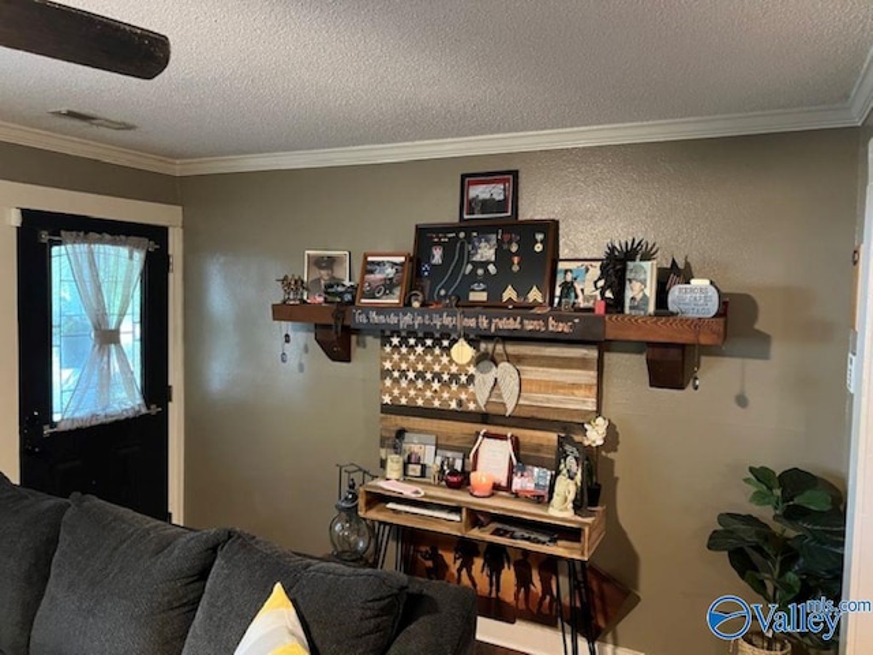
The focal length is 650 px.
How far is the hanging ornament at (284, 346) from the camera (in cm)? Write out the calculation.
Edges: (287, 323), (283, 364)
Real size ≈ 23.2 cm
Size in pixels = √((287 - 283)² + (364 - 323)²) = 41 px
Distance from the camera = focal length · real size / size in pixels = 650 · 23.2 / 41 = 367.8 cm
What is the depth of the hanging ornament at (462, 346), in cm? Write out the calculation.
Edges: (461, 309), (461, 365)
Real size ≈ 26.5 cm
Size in pixels = 365 - 309 = 56 px
Distance from the camera = focal length · real size / size in pixels = 650 · 26.5 / 56 = 307.6 cm
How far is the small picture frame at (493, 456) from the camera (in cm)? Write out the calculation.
Edges: (496, 432), (496, 489)
Real size ≈ 26.0 cm
Size in pixels = 489 - 432 = 57 px
Distance from the camera = focal length · real size / size in pixels = 650 · 26.0 / 57 = 296.5 cm
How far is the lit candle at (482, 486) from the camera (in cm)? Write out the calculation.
Edges: (481, 471), (481, 497)
Real size ≈ 11.7 cm
Size in pixels = 497 - 471 = 26 px
Distance from the camera = focal length · real size / size in pixels = 650 · 11.7 / 26 = 292.5 cm
